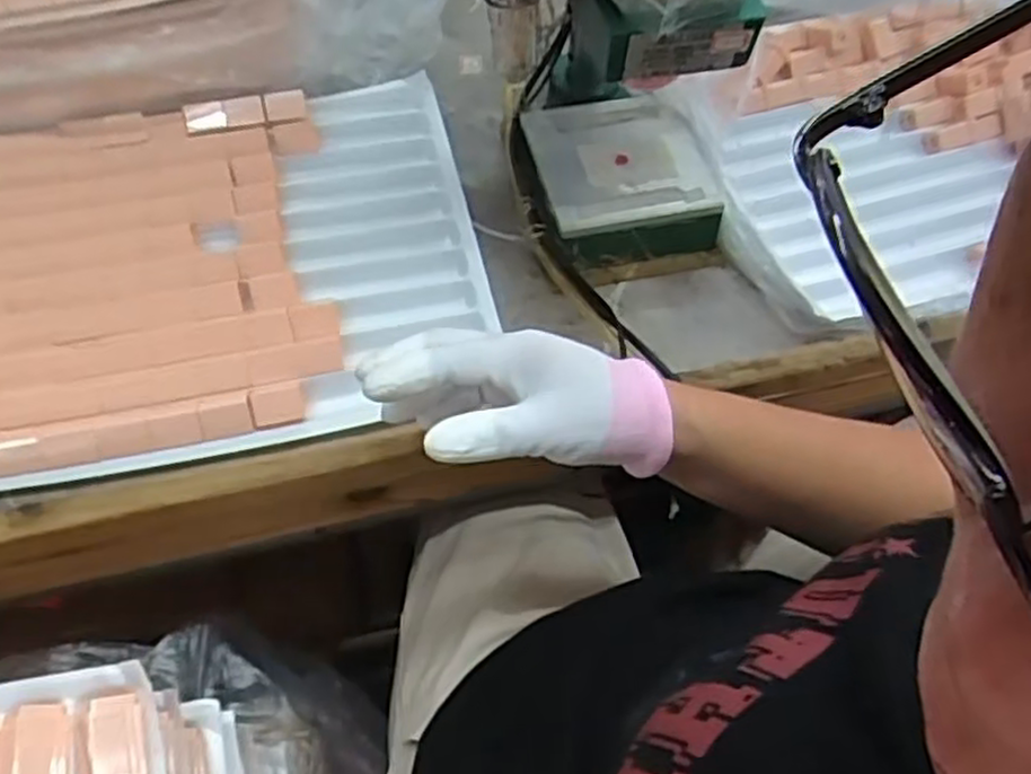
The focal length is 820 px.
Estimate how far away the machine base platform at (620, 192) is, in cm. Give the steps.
Endpoints: (543, 204), (715, 176)
Physical span ≈ 13.0 cm
Span in pixels = √((715 - 543)² + (204 - 176)²) = 174 px
Depth = focal length × physical span / span in pixels = 820 × 13.0 / 174 = 61.3 cm
